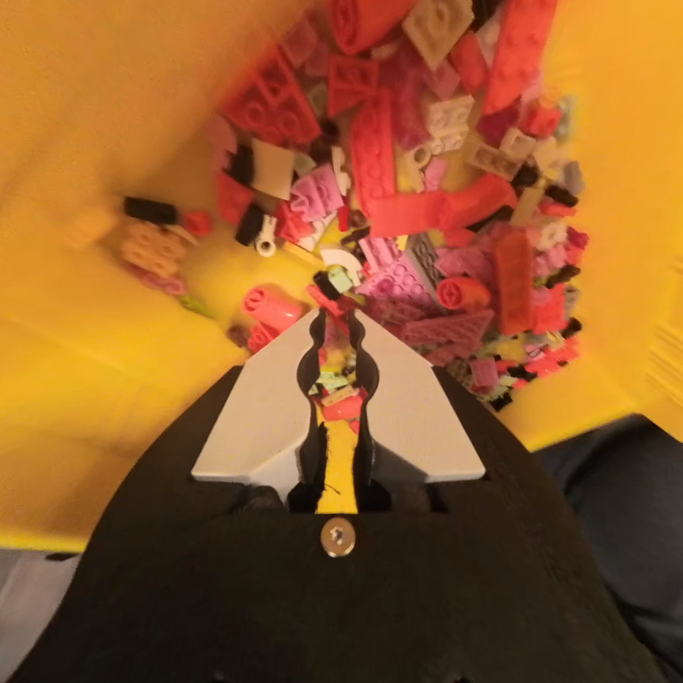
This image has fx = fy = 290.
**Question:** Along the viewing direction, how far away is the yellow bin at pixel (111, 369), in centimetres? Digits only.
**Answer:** 10.2

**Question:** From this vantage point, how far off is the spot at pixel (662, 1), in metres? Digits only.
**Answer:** 0.074

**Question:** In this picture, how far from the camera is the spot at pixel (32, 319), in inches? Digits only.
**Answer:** 3.5

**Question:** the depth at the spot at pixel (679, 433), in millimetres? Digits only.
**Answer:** 177

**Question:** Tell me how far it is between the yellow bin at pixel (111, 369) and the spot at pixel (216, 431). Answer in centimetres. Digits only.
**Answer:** 5.8

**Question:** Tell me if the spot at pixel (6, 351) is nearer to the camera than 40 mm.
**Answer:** no

